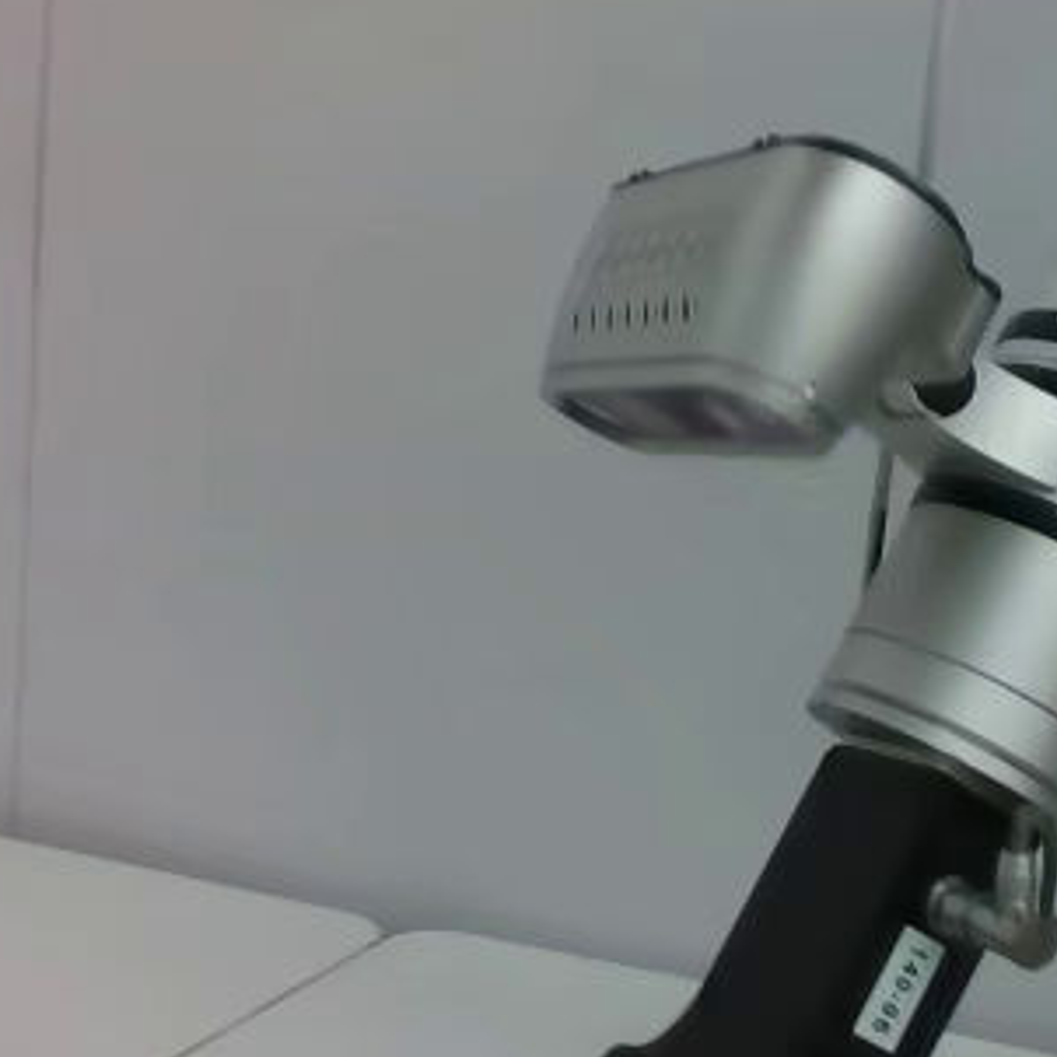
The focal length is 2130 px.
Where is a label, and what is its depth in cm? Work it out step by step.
Pixel: (918, 957)
Edge pixels: (872, 1044), (927, 934)
Size in pixels = sqrt((927 - 872)^2 + (1044 - 934)^2) = 123 px
Real size ≈ 2.4 cm
Depth = focal length * real size / size in pixels = 2130 * 2.4 / 123 = 41.6 cm
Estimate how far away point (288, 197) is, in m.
0.89
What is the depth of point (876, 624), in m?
0.44
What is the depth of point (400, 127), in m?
0.87
